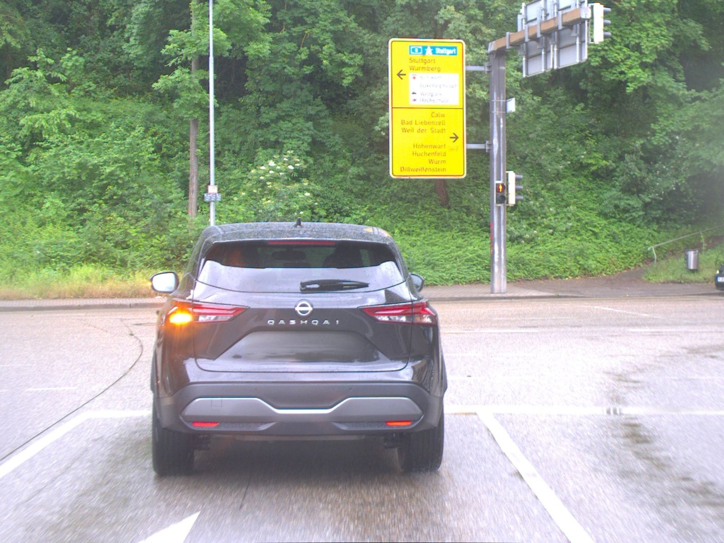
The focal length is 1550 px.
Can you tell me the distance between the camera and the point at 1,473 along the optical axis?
1034cm

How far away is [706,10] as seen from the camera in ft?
171

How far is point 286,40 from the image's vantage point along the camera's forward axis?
4478 centimetres

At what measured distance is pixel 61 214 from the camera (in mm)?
43475

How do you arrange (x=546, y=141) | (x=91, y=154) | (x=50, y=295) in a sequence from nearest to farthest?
(x=50, y=295)
(x=91, y=154)
(x=546, y=141)

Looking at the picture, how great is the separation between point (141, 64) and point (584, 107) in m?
15.9

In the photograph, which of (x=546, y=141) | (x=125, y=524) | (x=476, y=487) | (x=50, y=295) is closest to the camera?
(x=125, y=524)

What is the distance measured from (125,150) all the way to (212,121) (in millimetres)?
2967

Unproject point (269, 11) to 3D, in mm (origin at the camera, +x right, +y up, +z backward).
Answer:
(-2840, 7876, -47359)

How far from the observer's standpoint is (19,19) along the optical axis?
49678 mm

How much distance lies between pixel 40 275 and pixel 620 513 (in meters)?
33.8

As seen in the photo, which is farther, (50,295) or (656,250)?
(656,250)

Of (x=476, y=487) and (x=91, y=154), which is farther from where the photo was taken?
(x=91, y=154)

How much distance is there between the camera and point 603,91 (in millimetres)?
50566

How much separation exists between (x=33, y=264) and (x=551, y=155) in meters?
16.5

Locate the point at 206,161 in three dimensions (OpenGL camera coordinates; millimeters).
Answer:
(-4348, 3042, -43275)

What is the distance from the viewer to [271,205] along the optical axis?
4290 cm

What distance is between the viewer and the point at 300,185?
147 feet

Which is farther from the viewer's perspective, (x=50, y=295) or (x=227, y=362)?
(x=50, y=295)

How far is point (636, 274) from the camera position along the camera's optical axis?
45.8 meters

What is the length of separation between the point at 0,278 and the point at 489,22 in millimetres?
15257

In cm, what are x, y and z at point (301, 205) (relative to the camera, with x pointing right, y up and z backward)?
(-174, 188, -4422)

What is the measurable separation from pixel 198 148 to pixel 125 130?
12.9 ft
